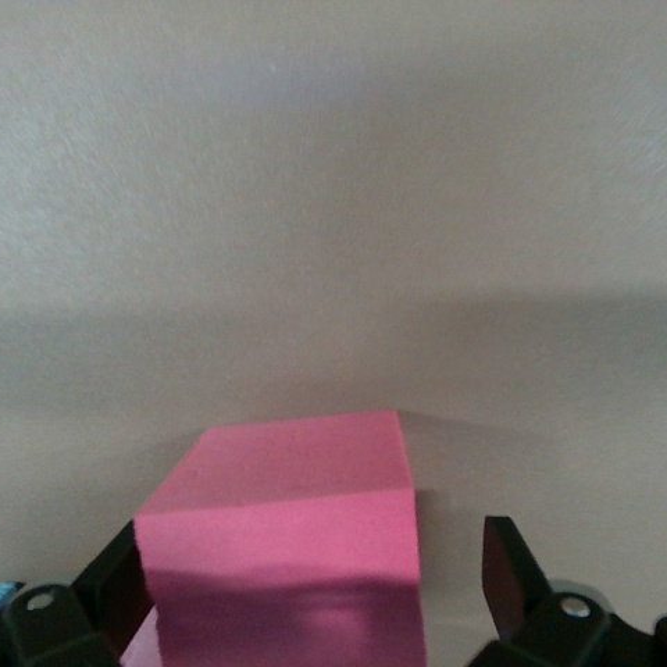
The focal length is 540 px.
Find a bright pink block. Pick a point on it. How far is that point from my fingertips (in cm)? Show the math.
Where the fingertips would meet: pixel (326, 543), depth ≈ 16.4 cm
Bright pink block: pixel (277, 538), depth ≈ 11.2 cm
Ahead = object depth - fingertip depth = 11.2 - 16.4 = -5.2 cm
Right of the fingertips ≈ -0.7 cm
Down from the fingertips ≈ -2.1 cm
Straight-line distance = sqrt(ahead^2 + right^2 + down^2) = sqrt((-5.2)^2 + (-0.7)^2 + (-2.1)^2) = 5.7 cm
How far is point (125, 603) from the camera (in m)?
0.12
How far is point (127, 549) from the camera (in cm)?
12.7
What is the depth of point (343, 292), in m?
0.16
